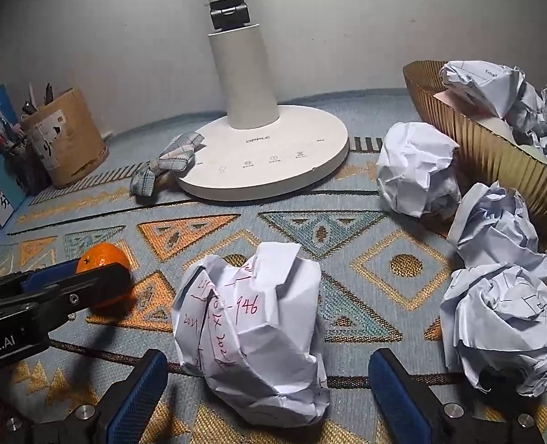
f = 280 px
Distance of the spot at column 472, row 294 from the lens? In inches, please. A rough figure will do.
4 inches

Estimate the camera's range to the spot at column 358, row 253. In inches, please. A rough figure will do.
6 inches

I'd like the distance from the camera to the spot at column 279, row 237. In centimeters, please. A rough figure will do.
17 centimeters

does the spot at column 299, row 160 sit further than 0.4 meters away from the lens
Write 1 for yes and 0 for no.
0

